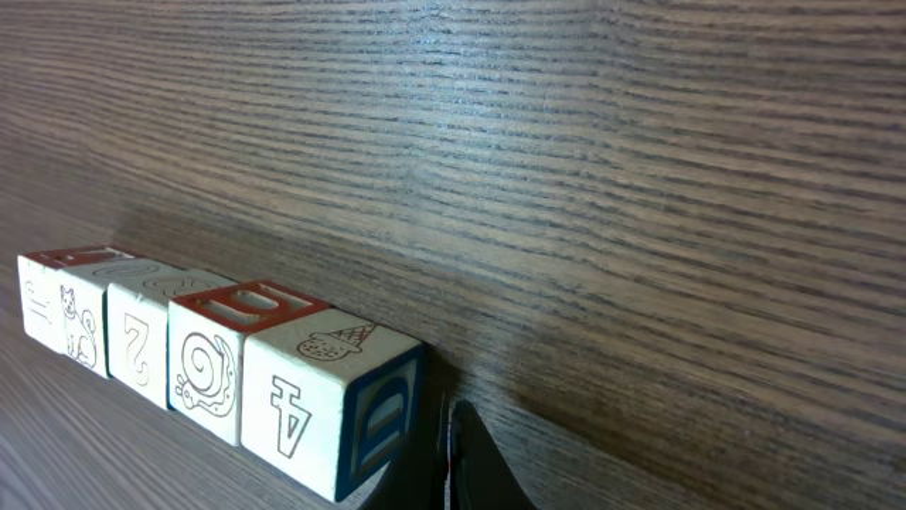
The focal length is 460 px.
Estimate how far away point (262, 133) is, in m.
0.134
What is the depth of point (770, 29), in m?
0.074
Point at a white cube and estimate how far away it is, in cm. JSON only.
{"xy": [331, 380], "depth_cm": 9.1}
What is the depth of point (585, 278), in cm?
9.4
